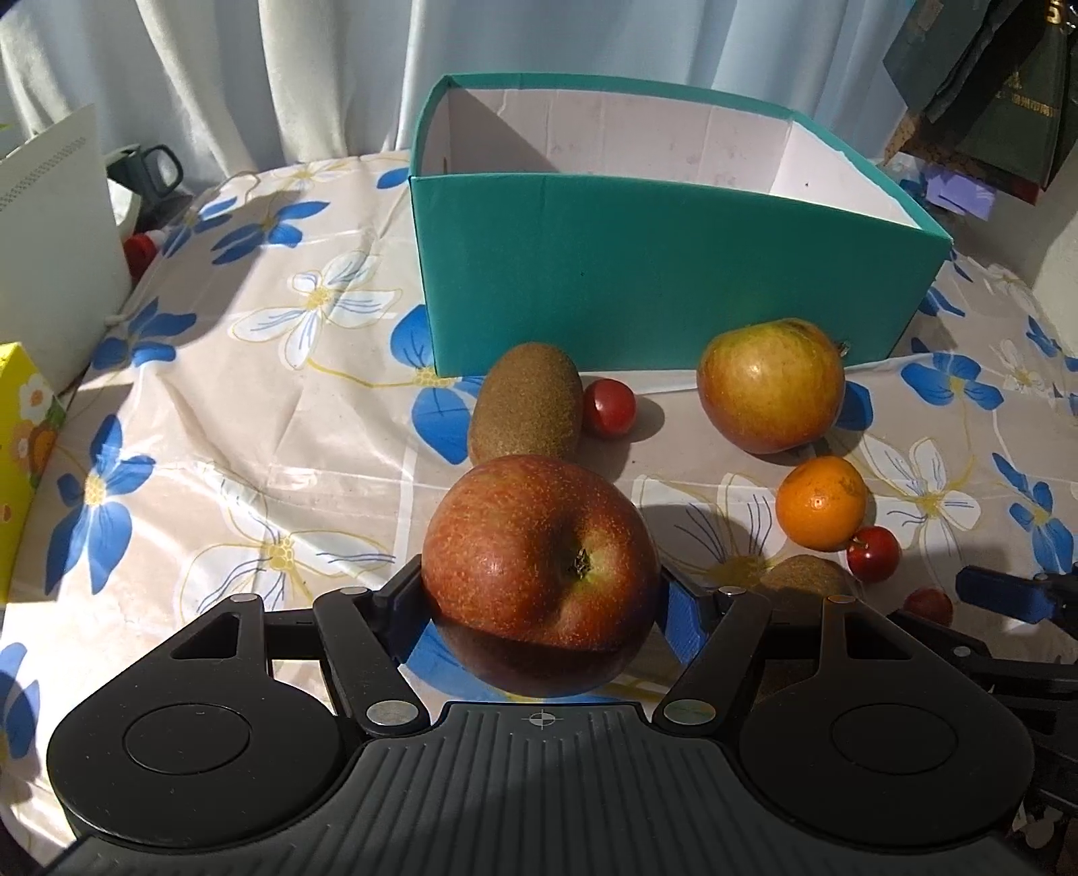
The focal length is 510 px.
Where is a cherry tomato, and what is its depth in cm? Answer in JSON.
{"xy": [608, 407], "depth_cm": 22.1}
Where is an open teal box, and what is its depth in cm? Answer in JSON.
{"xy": [648, 270], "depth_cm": 20.6}
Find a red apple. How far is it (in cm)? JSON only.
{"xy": [539, 567], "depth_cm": 10.8}
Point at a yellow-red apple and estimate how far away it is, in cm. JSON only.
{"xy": [771, 385], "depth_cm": 18.8}
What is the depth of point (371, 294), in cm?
29.3
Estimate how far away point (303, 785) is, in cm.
4.4
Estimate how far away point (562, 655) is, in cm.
10.8
